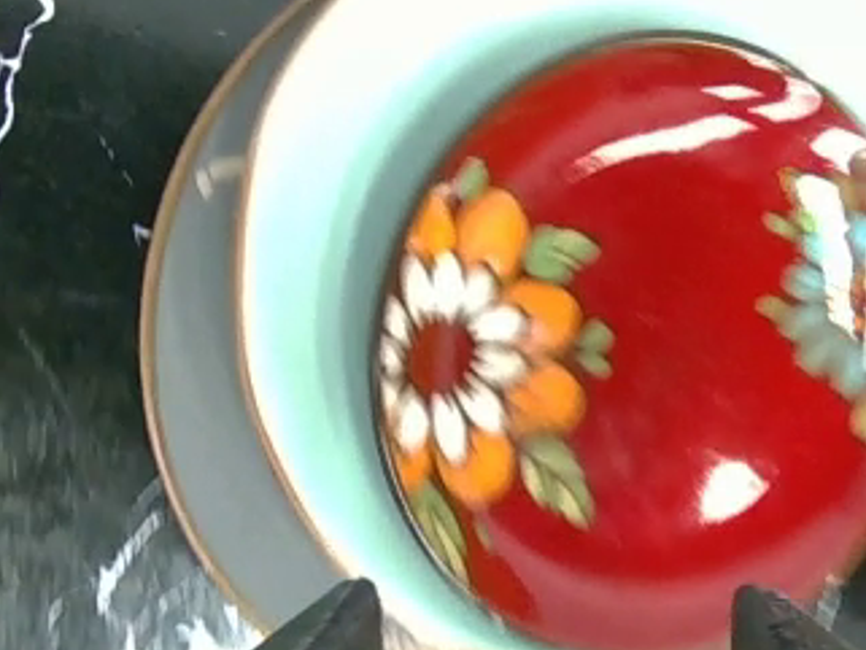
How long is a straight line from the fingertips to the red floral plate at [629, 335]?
0.135 metres.
